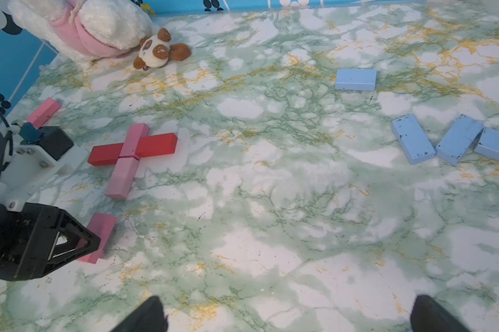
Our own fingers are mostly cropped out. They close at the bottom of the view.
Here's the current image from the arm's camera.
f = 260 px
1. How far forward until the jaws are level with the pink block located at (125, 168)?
Roughly 0.293 meters
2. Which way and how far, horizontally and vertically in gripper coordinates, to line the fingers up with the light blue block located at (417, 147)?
Right 0.167 meters, down 0.039 meters
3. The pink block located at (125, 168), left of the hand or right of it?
Left
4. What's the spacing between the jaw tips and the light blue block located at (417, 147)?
Roughly 0.292 meters
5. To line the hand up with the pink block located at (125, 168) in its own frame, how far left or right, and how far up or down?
Left 0.248 meters, down 0.097 meters
